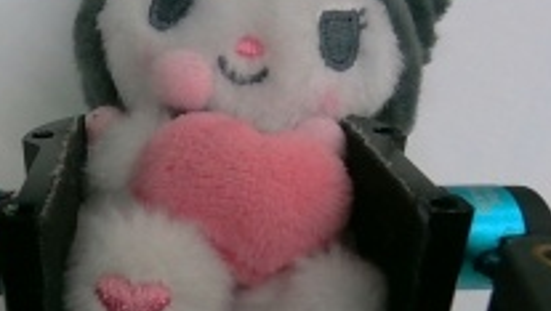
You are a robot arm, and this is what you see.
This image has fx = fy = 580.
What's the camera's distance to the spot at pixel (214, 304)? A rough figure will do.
approximately 8 centimetres

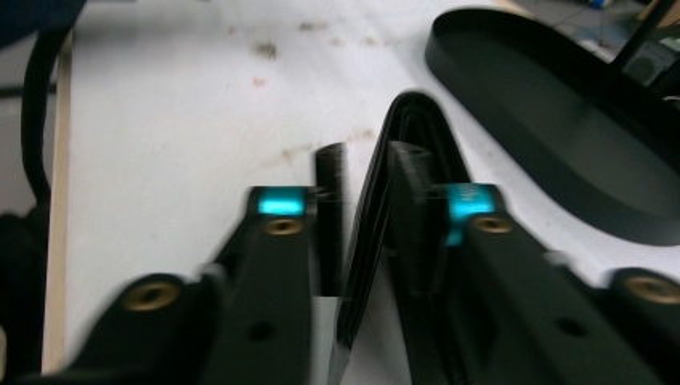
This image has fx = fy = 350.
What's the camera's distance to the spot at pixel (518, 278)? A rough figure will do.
approximately 6 centimetres

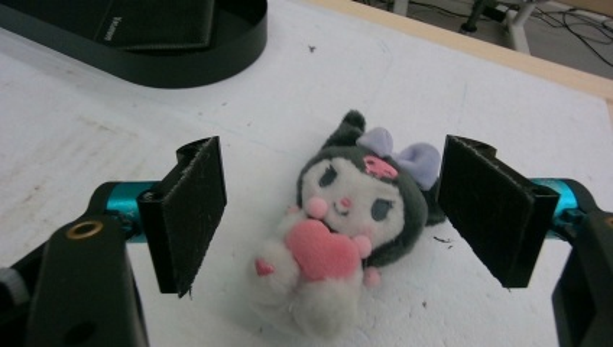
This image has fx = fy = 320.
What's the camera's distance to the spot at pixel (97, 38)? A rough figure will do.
approximately 26 centimetres

